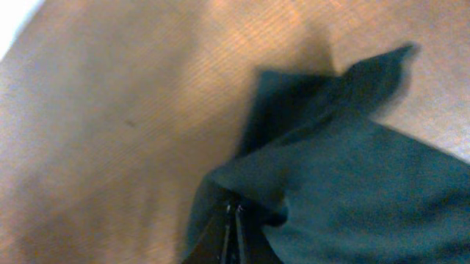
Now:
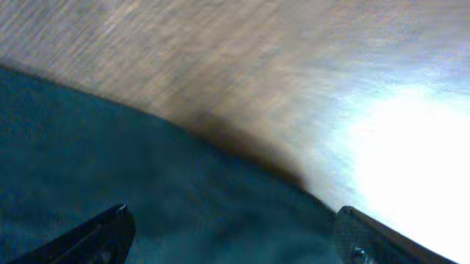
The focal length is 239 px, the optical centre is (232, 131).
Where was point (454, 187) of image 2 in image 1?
out of view
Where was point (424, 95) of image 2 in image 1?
out of view
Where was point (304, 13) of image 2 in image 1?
out of view
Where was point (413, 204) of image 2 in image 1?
out of view
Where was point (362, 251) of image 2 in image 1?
on the gripper
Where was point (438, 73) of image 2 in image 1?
out of view
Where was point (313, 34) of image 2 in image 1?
out of view
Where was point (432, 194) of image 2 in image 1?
out of view
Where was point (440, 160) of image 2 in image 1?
out of view
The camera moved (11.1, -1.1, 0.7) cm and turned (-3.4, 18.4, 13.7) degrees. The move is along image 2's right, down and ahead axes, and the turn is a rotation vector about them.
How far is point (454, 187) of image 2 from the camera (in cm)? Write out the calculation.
In image 1: out of view, so can't triangulate
Depth by eye ~ 10.7 cm
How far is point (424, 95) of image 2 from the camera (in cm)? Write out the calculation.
In image 1: out of view, so can't triangulate
Depth by eye ~ 9.9 cm
